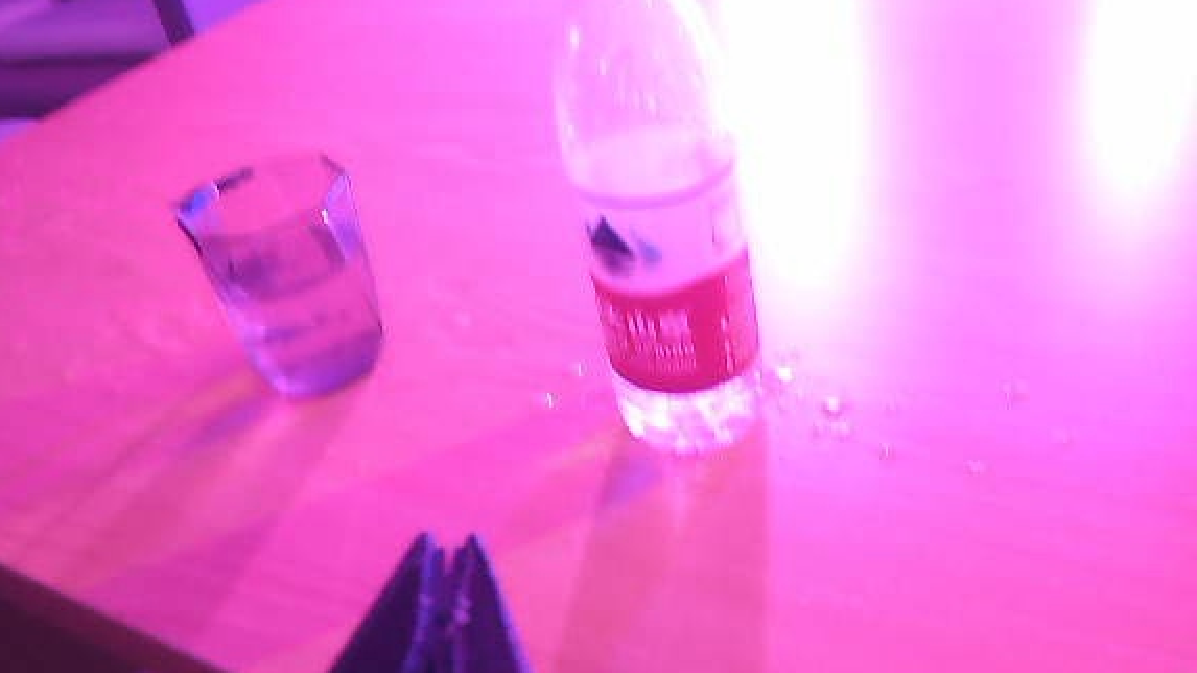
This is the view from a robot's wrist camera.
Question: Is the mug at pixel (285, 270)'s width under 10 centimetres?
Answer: Yes

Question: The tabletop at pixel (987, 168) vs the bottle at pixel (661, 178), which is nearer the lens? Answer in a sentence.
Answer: Of the tabletop at pixel (987, 168) and the bottle at pixel (661, 178), the lower depth value goes to the bottle.

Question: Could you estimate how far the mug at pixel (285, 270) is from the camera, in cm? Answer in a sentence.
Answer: The camera is separated from the mug at pixel (285, 270) by 43.8 centimetres.

